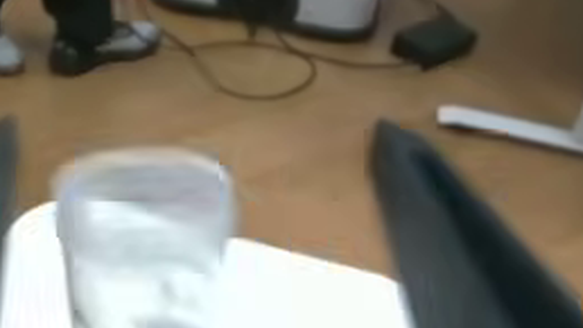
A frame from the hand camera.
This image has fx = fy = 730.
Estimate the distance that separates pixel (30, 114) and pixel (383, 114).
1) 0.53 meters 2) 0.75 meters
2
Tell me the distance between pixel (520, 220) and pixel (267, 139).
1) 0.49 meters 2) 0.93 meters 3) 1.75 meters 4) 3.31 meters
1
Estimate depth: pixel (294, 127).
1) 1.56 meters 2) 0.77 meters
1
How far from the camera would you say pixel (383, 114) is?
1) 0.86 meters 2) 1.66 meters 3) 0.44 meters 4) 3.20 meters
2
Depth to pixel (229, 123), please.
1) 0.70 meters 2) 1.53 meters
2
